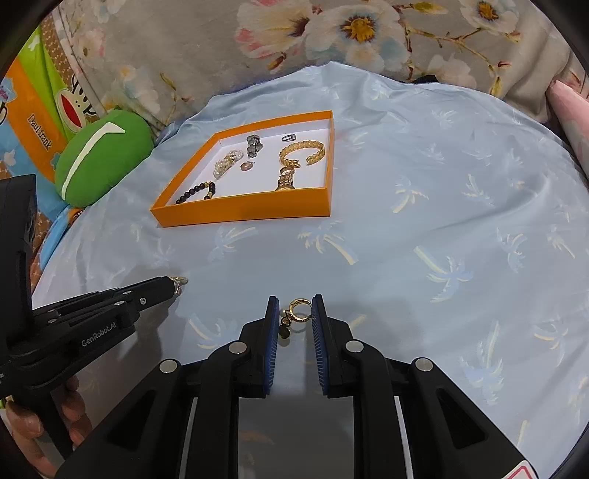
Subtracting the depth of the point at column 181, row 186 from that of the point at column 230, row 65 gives 10 cm.
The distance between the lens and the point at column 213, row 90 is 44 cm.
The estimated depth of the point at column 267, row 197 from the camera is 19 cm.
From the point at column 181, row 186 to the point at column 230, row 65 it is 35 cm.
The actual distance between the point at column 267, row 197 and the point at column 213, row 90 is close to 47 cm.
